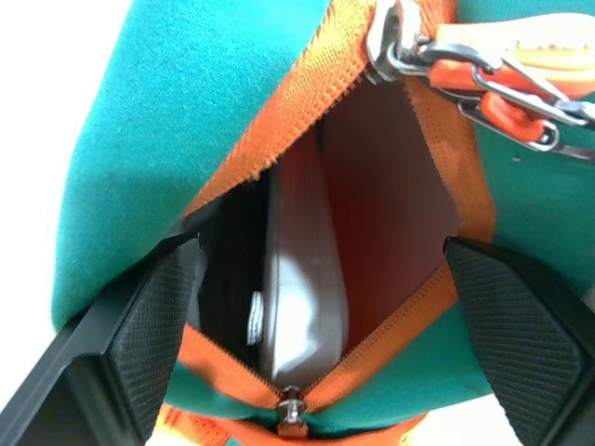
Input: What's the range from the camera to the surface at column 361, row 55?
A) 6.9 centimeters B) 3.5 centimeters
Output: A
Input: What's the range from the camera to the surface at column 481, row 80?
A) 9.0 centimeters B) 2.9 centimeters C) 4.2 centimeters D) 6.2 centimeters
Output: D
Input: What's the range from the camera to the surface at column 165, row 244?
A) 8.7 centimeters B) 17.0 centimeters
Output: A
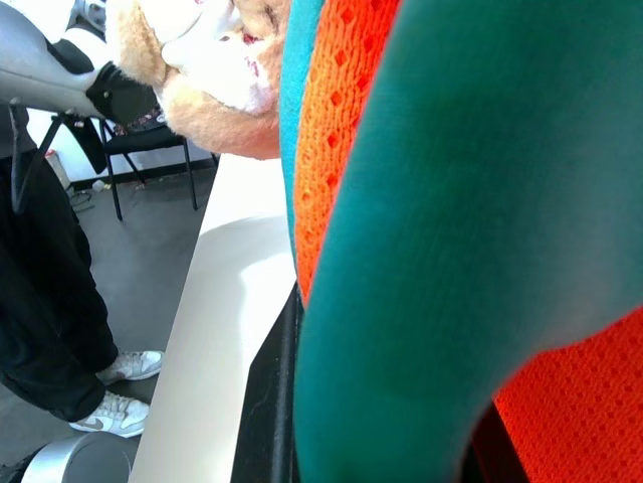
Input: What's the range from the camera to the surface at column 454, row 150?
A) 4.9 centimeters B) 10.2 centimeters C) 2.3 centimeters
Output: A
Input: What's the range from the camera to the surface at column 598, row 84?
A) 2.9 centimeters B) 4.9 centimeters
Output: B
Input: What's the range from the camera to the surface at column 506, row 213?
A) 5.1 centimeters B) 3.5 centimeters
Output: A
